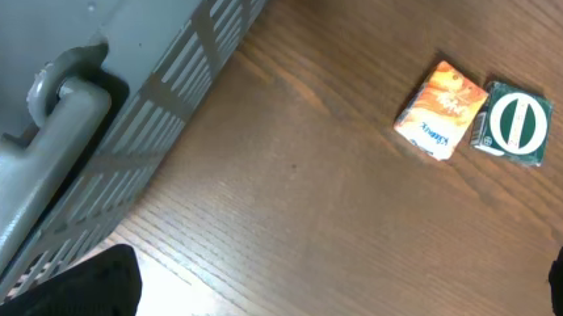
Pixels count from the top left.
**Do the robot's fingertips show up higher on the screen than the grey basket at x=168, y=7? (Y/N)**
N

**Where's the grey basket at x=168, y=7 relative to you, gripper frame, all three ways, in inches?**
left 2.8; up 1.5; forward 4.2

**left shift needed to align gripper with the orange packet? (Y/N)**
N

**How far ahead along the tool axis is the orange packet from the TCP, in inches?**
10.3

